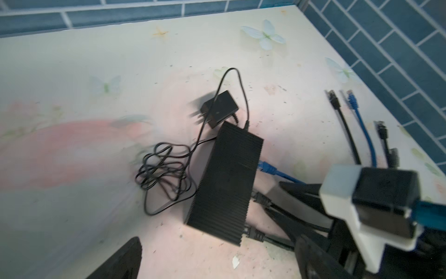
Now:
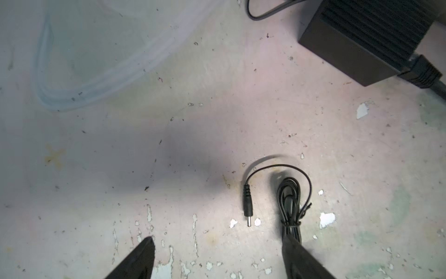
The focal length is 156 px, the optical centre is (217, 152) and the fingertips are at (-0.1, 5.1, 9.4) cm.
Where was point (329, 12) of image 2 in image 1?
[194, 221]
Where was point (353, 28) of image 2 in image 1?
[208, 227]
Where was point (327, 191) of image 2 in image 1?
out of view
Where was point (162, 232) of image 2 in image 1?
out of view
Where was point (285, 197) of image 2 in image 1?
out of view
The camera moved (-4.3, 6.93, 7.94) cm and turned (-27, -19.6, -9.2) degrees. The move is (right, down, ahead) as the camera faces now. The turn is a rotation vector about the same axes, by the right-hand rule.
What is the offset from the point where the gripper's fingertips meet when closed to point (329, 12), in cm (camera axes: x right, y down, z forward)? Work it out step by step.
In image 1: (194, 221)
Lens distortion: small, but non-square pixels can throw off triangulation
Estimated depth ≈ 10.3 cm
Right of the camera ≈ 7.4 cm
Down from the camera ≈ -8.6 cm
Offset = (right, down, depth) − fingertips = (7.4, -8.6, 10.3) − (-0.1, 5.1, 9.4) = (7.5, -13.7, 0.9) cm
Between the fingers? no
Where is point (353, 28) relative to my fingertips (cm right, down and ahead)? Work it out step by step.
In image 1: (208, 227)
Lens distortion: small, but non-square pixels can throw off triangulation
Estimated depth ≈ 10.3 cm
Right of the camera ≈ 9.0 cm
Down from the camera ≈ -7.6 cm
Offset = (right, down, depth) − fingertips = (9.0, -7.6, 10.3) − (-0.1, 5.1, 9.4) = (9.1, -12.7, 0.9) cm
Between the fingers? no
